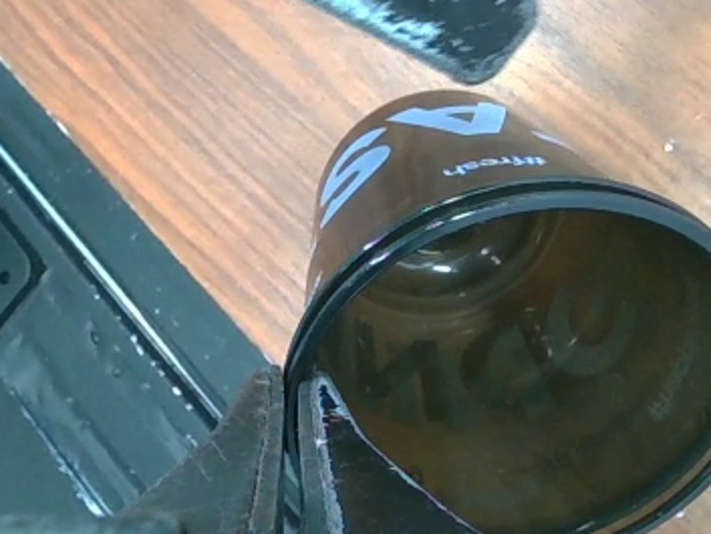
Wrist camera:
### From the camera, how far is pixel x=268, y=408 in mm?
120

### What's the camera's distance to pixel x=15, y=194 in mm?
354

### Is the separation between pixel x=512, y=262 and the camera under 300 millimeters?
yes

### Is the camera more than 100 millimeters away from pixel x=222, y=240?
yes

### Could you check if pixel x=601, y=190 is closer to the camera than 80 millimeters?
no

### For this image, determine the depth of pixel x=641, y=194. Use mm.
130

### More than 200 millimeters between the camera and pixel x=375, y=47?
yes

